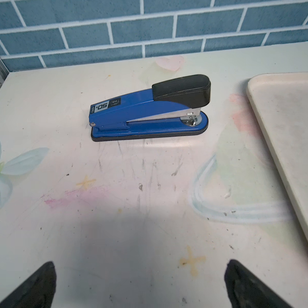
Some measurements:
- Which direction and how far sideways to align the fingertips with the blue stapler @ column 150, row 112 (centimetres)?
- 1.4 centimetres to the right, approximately.
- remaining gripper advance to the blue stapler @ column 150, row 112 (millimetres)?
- The blue stapler @ column 150, row 112 is 145 millimetres ahead.
